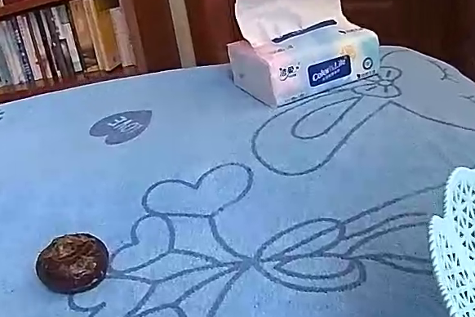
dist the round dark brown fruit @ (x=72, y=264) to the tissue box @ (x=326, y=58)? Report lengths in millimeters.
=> Close to 309 millimeters.
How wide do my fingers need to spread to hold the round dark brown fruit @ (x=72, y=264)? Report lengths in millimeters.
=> 44 millimeters
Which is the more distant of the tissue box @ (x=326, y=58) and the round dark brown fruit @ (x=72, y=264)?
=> The tissue box is the more distant one.
